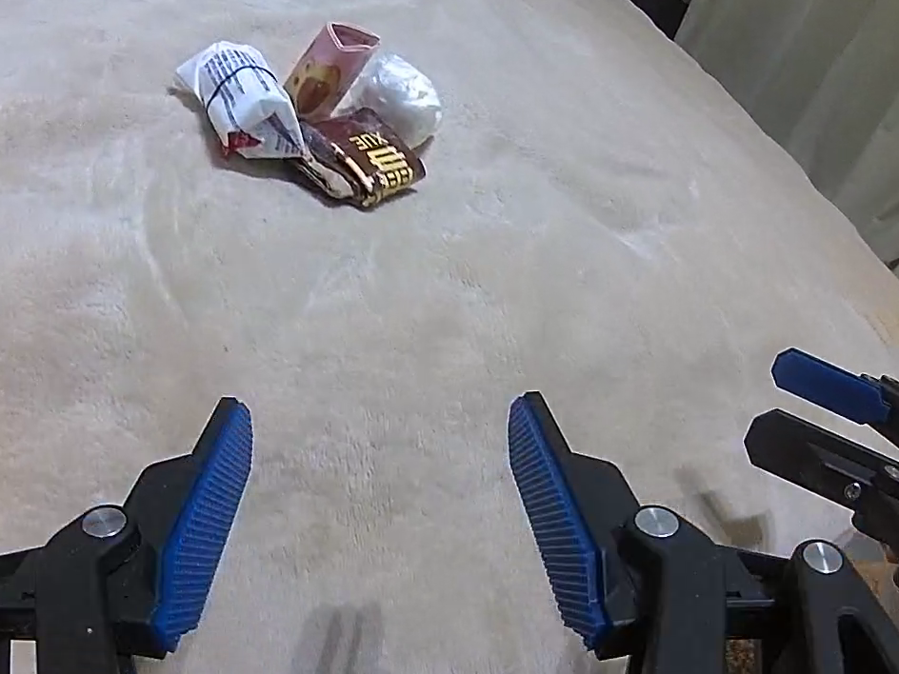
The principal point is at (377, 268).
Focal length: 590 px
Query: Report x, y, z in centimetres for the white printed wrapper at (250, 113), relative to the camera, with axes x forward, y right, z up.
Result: 25.9, -6.1, 7.0
